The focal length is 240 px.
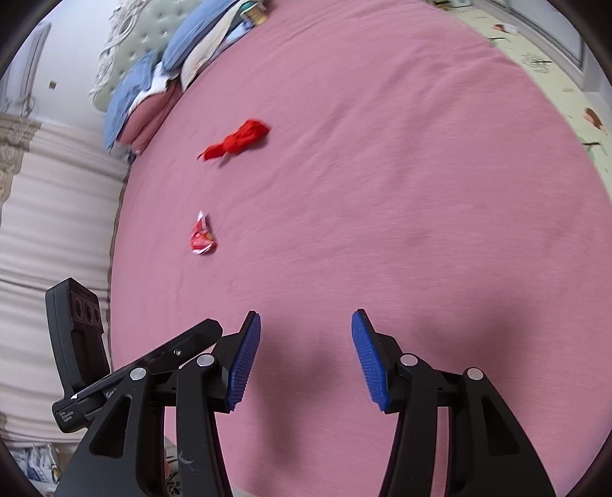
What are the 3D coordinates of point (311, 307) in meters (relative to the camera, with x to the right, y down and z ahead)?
(0.008, 0.060, 0.273)

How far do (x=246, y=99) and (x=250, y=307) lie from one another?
0.49 meters

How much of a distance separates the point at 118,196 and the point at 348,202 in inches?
89.44

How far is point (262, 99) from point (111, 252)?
1881mm

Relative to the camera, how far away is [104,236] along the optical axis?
1.44 meters

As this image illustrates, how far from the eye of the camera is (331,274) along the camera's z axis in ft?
0.87

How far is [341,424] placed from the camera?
0.720 feet

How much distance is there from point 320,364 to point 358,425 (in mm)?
88

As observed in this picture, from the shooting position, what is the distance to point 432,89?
0.718ft

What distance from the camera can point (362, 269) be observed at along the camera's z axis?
9.65 inches

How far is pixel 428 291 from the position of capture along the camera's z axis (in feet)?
0.66

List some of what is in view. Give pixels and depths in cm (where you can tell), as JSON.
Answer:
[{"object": "patterned play mat", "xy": [555, 68]}, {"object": "pink bedsheet", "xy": [382, 171], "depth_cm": 24.9}, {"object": "tufted headboard", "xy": [134, 41]}]

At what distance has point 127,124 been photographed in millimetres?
1008

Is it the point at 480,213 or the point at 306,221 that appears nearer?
the point at 480,213

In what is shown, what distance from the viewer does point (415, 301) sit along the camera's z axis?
20.7cm

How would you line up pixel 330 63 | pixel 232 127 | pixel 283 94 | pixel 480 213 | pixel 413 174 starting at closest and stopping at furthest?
pixel 480 213 < pixel 413 174 < pixel 330 63 < pixel 283 94 < pixel 232 127

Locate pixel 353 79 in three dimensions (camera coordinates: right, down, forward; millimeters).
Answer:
(79, -288, 295)

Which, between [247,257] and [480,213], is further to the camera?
[247,257]
